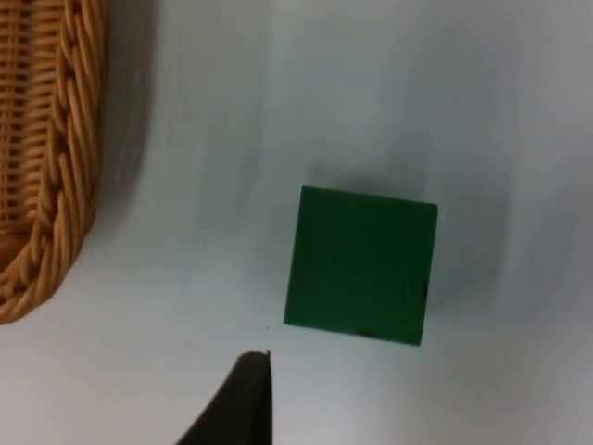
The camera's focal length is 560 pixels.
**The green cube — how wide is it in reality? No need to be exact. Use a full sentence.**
To fit around the green cube, the fingers should spread 5 centimetres.

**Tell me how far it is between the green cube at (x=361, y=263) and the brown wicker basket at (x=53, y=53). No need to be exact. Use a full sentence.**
A string stretched from the green cube at (x=361, y=263) to the brown wicker basket at (x=53, y=53) would measure 17 centimetres.

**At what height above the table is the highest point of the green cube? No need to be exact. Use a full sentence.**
Measured up from the table, the highest point of the green cube is at 5 centimetres.

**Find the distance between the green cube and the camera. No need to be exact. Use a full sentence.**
The estimated depth of the green cube from the camera is 20 centimetres.

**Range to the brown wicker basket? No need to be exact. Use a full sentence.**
The camera sees the brown wicker basket at a depth of 25 centimetres.

